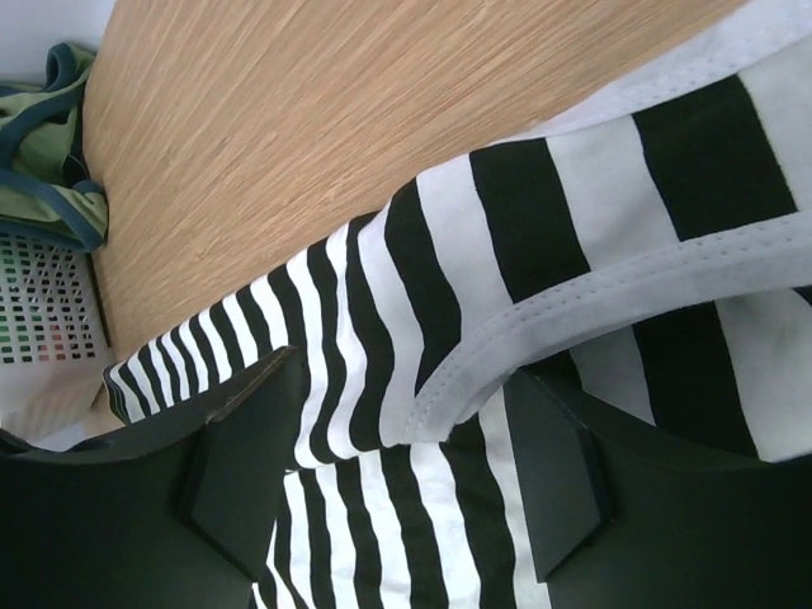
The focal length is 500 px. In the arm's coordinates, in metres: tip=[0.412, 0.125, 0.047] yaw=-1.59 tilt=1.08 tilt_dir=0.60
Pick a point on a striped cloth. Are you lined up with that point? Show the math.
Striped cloth: at (629, 253)
Where the gripper would land if it went straight down: (426, 359)
Offset right in the image ≈ 0.060 m
Offset up in the image ≈ 0.033 m
Image right, in the arm's axes = (cos(yaw), sin(yaw)) = (cos(-1.59), sin(-1.59)) = (-0.019, -1.000)
Image up, in the arm's axes = (-sin(yaw), cos(yaw)) = (1.000, -0.019)
Move = offset right × image right + offset up × image up = 0.060 × (-0.019, -1.000) + 0.033 × (1.000, -0.019) = (0.032, -0.061) m
Goal = tip + move = (0.412, 0.125) + (0.032, -0.061) = (0.444, 0.064) m
Distance to move = √(0.032² + (-0.061)²) = 0.069 m
Lined up (within 0.02 m)? 0.069 ≥ 0.02, so no
